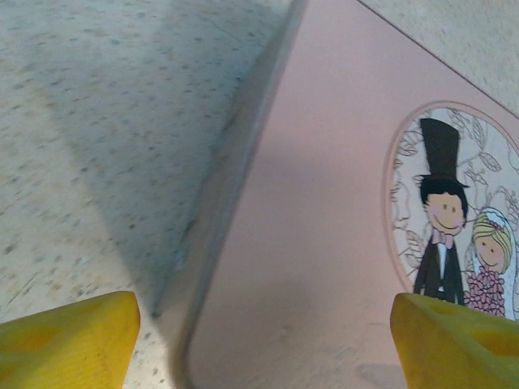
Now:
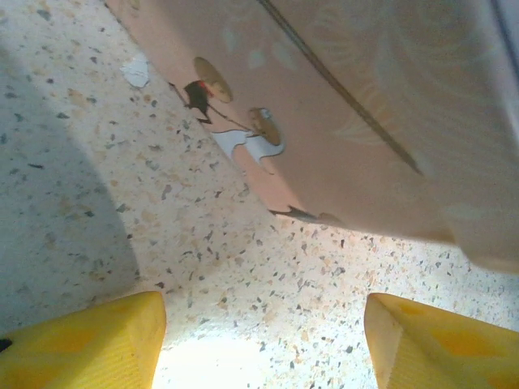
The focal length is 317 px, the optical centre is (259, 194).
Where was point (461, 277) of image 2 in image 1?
hidden
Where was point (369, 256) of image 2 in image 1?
hidden
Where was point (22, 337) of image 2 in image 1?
on the gripper
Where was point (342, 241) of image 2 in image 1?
hidden
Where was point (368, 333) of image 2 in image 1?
on the gripper
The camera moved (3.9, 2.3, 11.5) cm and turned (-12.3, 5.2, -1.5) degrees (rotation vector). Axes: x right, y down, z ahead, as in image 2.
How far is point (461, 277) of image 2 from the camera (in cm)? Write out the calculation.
Same point in image 1: hidden, so can't triangulate
Estimated depth ≈ 18.1 cm
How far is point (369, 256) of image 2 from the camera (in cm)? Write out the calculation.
Same point in image 1: hidden, so can't triangulate
Estimated depth ≈ 14.3 cm
